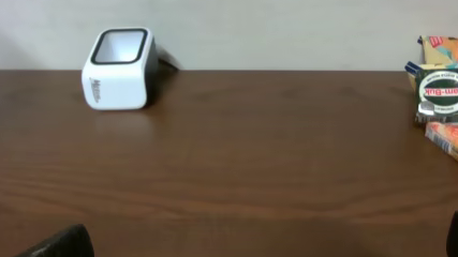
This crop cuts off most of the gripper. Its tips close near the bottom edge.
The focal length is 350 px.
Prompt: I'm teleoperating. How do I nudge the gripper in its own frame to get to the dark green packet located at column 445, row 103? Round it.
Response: Right: 0.21 m, down: 0.08 m and forward: 0.31 m

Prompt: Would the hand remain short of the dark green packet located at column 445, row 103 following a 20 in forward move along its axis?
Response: Nope

